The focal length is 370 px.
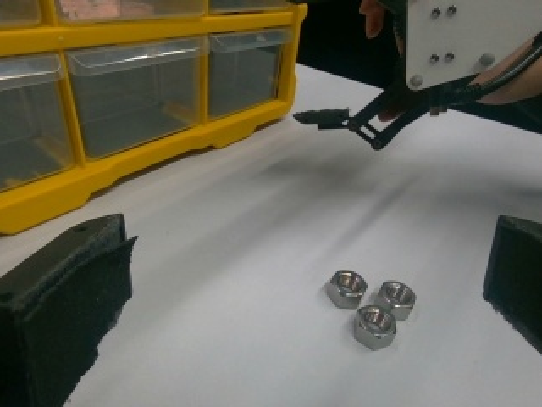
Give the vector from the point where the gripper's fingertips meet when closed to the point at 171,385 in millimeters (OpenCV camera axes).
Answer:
(-58, 79, 61)

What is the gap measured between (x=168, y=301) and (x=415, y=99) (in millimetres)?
204

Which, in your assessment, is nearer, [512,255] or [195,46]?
[512,255]

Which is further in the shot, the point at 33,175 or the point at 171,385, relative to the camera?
the point at 33,175

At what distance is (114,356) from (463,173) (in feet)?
1.207

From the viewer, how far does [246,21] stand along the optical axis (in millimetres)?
331

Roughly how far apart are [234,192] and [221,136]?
0.079 metres

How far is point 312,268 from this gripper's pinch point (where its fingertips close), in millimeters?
141

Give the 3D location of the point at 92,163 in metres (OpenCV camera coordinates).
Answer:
(-0.135, -0.030, 0.278)

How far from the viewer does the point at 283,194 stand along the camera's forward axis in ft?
1.046

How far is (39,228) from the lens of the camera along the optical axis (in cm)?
24.9

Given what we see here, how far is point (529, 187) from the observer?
381 millimetres

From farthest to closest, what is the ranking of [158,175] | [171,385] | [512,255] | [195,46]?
[158,175] > [195,46] > [171,385] > [512,255]

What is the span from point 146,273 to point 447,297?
0.643 feet

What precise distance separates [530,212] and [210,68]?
32.6cm

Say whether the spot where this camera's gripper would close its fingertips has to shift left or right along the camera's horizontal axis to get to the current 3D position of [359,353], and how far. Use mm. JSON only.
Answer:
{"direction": "right", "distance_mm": 38}

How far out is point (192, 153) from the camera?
1.167 ft

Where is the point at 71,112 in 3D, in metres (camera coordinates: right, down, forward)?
(-0.134, -0.061, 0.248)

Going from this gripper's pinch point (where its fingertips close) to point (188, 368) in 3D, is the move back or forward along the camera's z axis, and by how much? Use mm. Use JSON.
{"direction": "forward", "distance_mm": 69}

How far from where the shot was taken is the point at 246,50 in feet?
1.177

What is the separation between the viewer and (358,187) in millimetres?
342

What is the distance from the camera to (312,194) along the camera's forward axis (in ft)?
1.063

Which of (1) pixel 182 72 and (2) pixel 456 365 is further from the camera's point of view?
(1) pixel 182 72

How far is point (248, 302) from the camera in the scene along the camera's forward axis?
220mm

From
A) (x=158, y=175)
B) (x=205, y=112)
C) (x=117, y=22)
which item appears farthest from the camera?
(x=205, y=112)

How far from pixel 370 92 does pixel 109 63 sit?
0.434 metres

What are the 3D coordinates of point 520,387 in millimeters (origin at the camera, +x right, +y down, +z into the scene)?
(135, 99, 196)
